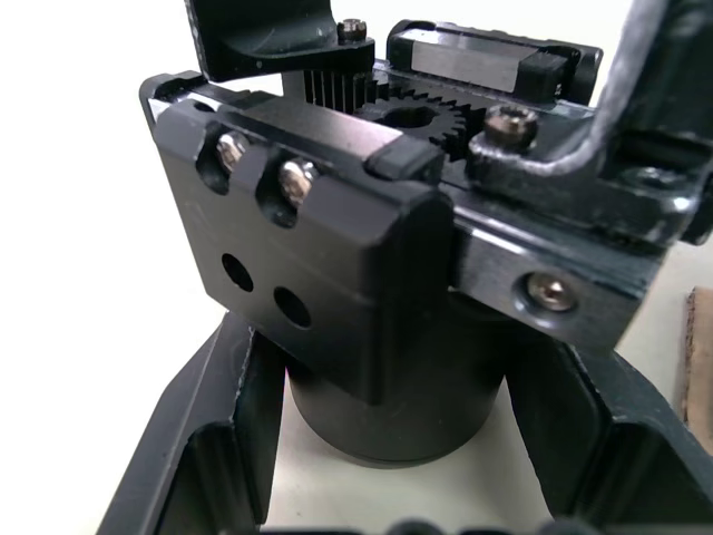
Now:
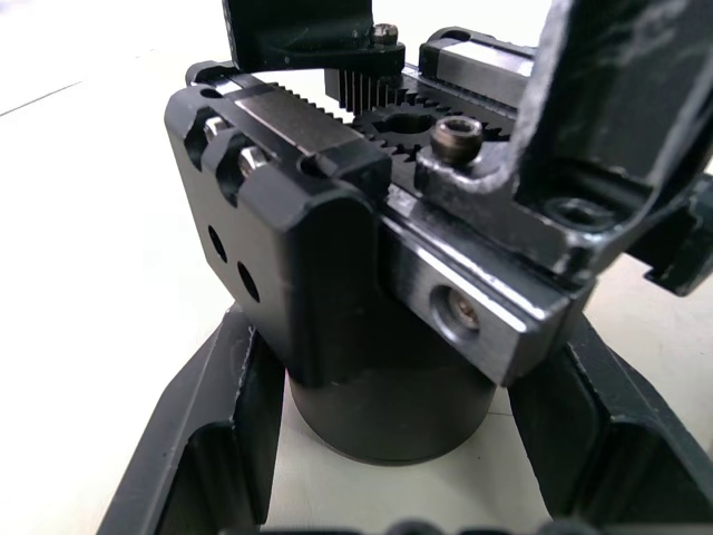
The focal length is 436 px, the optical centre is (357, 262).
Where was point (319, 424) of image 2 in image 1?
on the gripper
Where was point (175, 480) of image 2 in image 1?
on the gripper
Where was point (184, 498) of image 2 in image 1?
on the gripper
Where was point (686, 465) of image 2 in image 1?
on the gripper
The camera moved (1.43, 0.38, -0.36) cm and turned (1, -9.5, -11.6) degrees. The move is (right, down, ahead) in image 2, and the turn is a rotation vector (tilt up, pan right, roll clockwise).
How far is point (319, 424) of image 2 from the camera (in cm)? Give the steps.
In image 1: it moves with the camera, so can't triangulate
Depth by eye ≈ 8.2 cm
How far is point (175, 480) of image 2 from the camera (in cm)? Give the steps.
In image 1: it moves with the camera, so can't triangulate
Depth by eye ≈ 5.3 cm
